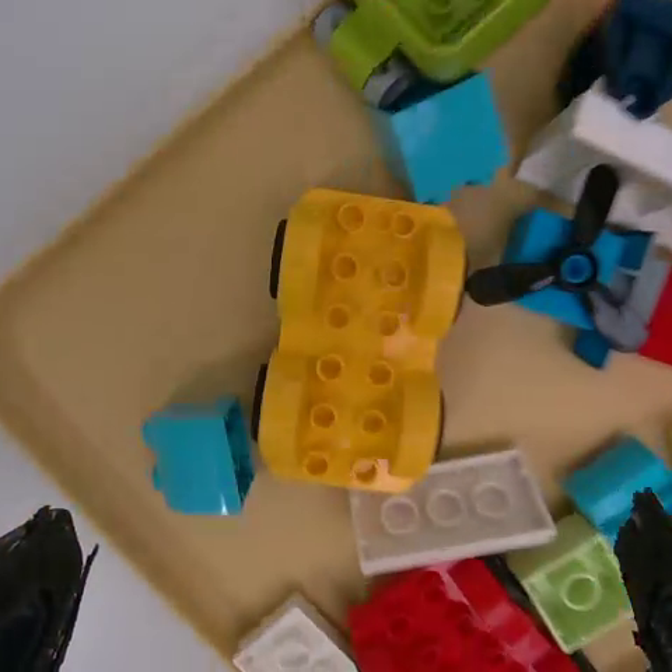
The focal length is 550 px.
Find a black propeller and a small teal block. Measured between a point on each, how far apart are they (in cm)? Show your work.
Black propeller: at (576, 266), depth ≈ 17.6 cm
Small teal block: at (200, 458), depth ≈ 17.8 cm
Difference across the image ≈ 13.7 cm
Depth difference = 17.8 − 17.6 = 0.2 cm
Distance = √(difference across the image² + depth difference²) = √(13.7² + 0.2²) = 13.7 cm
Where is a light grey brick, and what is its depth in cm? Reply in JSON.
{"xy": [454, 513], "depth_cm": 19.1}
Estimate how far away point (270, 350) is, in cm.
20.2
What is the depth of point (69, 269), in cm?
19.7
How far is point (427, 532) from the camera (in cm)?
18.6
